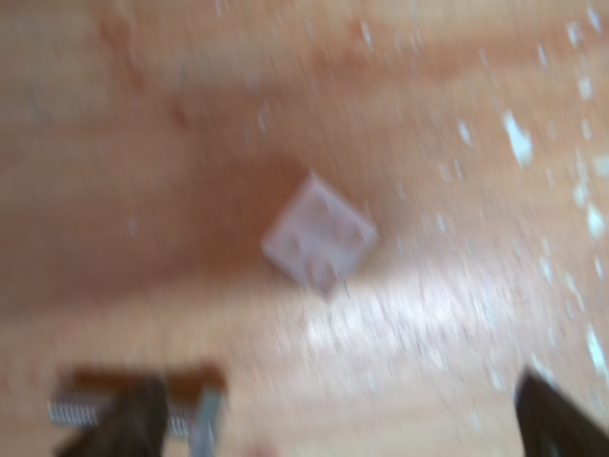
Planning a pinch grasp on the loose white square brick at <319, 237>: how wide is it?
3.2cm
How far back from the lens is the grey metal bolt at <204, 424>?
13.3cm
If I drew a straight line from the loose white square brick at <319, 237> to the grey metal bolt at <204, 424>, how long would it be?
7.9cm
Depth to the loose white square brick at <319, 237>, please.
13.0cm
